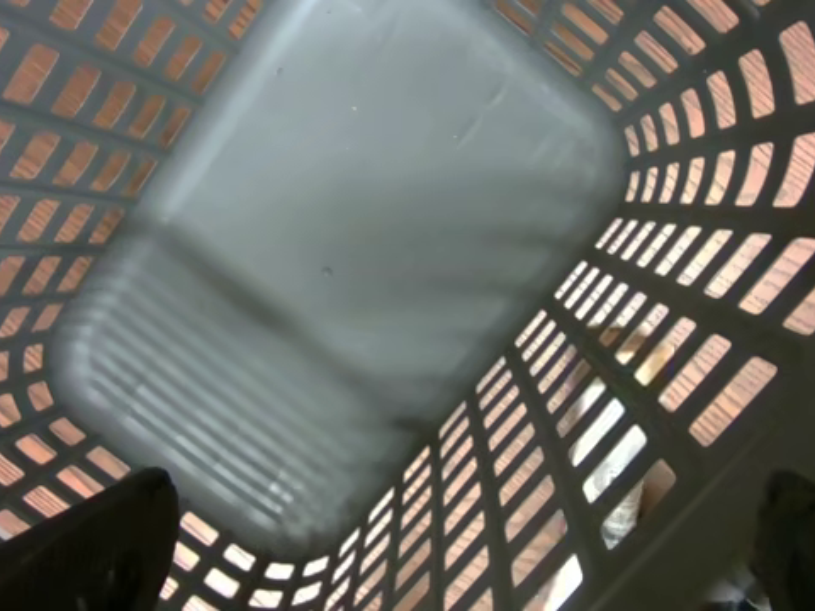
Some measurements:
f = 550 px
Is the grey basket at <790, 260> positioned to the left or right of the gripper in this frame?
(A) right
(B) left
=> (A) right
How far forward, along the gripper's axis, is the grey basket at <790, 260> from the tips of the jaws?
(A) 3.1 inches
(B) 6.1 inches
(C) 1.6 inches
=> (A) 3.1 inches
